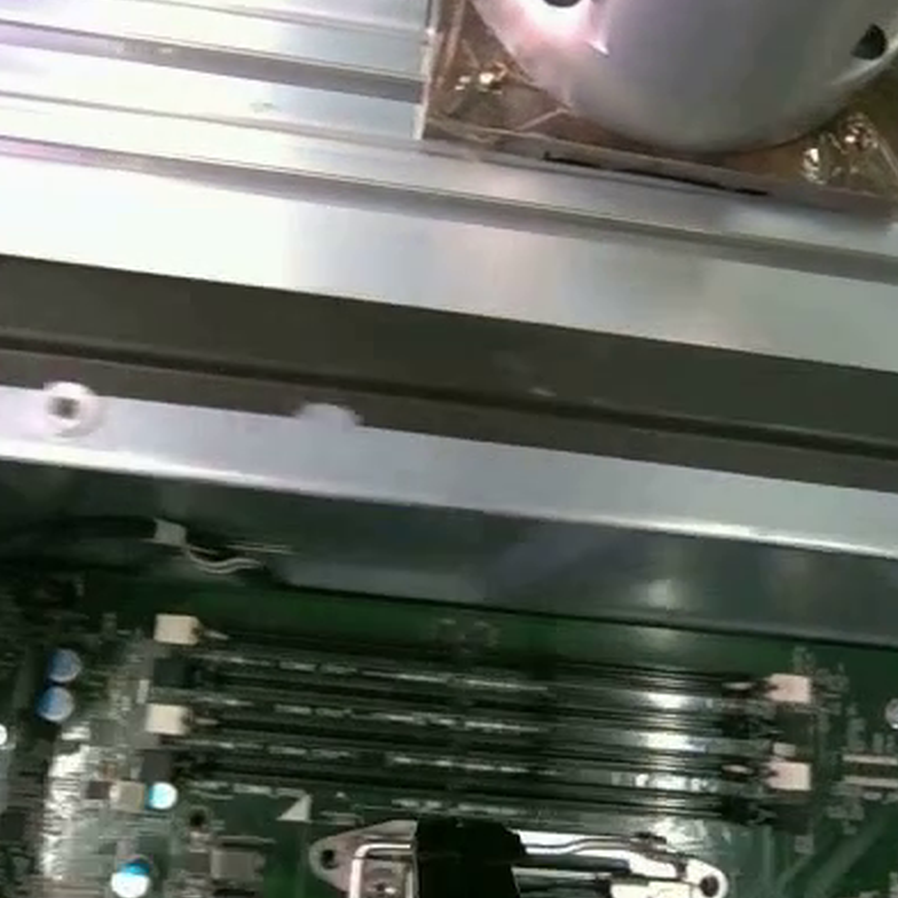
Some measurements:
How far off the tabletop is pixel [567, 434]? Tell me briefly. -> It's 180 mm up.
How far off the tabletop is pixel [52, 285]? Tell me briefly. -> It's 181 mm up.
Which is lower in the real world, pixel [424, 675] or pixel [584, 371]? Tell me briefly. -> It's pixel [424, 675].
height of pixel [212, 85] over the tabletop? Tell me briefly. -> It's 0 mm up.
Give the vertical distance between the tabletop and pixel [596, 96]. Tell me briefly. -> It's 17 mm up.
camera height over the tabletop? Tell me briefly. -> The camera is at 262 mm.
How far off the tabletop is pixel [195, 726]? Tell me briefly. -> It's 45 mm up.
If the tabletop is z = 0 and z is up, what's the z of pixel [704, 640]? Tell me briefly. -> Its height is 34 mm.
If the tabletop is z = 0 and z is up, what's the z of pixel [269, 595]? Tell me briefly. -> Its height is 33 mm.
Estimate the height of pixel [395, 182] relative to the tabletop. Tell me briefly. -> It's 0 mm up.
